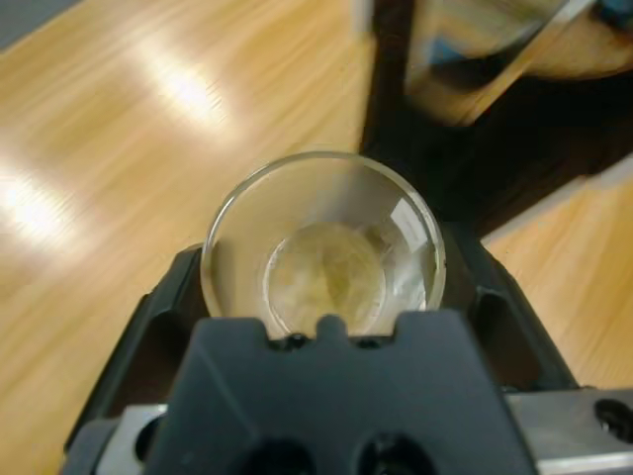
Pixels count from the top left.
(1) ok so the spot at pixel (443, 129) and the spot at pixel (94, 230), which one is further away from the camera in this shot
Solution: Looks like the spot at pixel (94, 230).
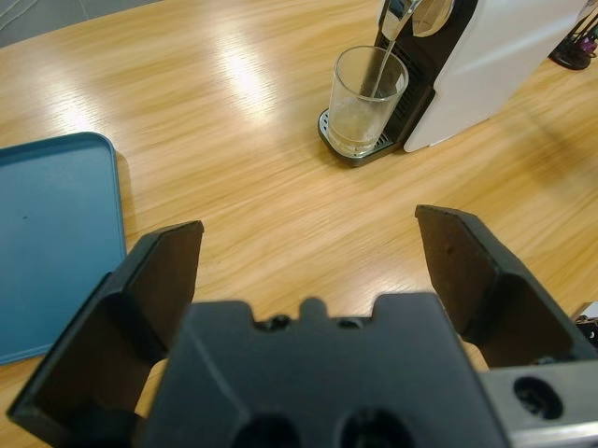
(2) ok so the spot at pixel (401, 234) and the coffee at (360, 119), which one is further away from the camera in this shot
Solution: Looks like the spot at pixel (401, 234).
